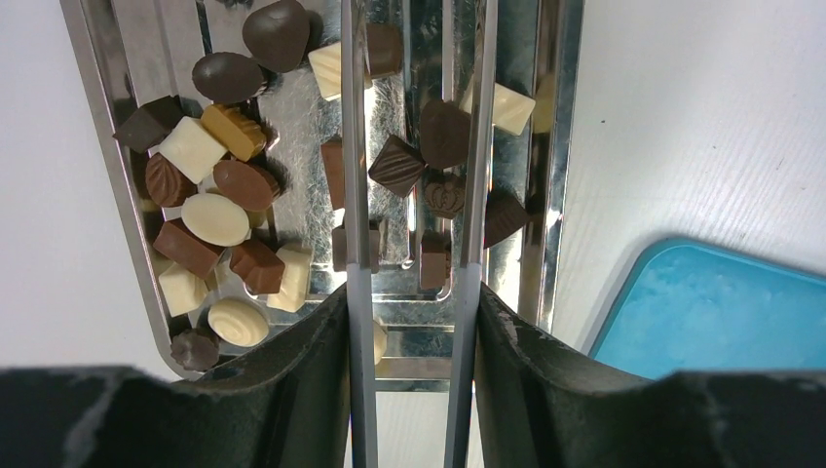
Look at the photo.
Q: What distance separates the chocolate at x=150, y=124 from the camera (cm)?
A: 21.3
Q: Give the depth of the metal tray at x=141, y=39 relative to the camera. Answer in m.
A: 0.222
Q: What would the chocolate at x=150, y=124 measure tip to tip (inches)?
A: 1.4
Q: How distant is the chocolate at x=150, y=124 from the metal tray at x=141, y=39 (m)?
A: 0.049
